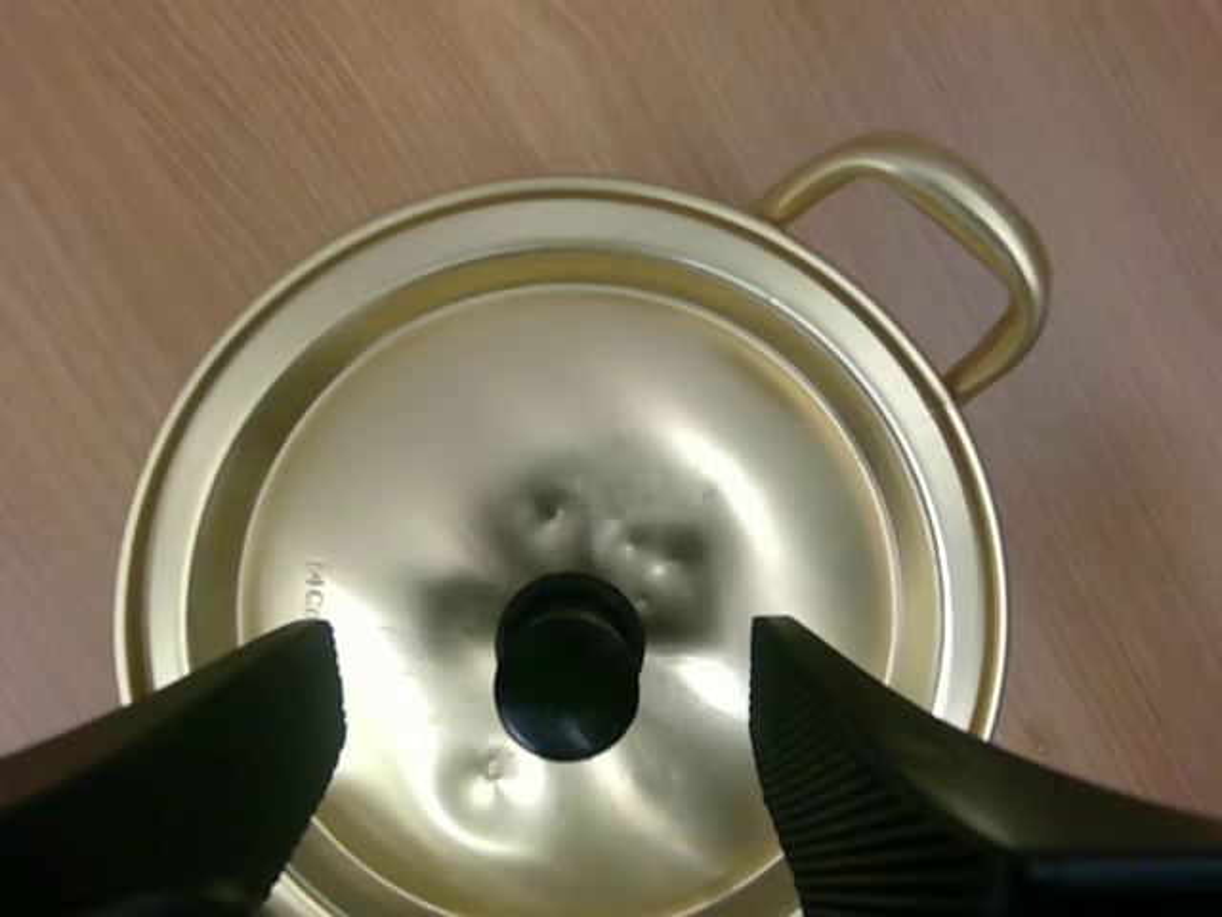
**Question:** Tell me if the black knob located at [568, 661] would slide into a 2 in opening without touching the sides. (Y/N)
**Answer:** Y

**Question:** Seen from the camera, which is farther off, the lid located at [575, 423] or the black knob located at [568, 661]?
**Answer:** the lid

